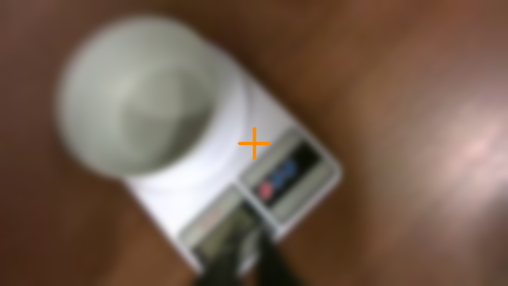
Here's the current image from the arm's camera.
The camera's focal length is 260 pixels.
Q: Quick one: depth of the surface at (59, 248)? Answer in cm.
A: ~25.7 cm
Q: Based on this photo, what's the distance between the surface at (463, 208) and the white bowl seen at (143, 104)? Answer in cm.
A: ~29.8 cm
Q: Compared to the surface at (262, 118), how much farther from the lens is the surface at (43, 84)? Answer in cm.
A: ~6.1 cm
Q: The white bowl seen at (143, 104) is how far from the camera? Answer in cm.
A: ~22.9 cm
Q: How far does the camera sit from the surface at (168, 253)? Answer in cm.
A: ~24.4 cm
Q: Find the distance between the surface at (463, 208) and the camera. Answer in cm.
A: ~22.5 cm
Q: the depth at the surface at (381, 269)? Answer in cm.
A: ~22.2 cm
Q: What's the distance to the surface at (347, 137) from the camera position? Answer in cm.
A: ~24.6 cm
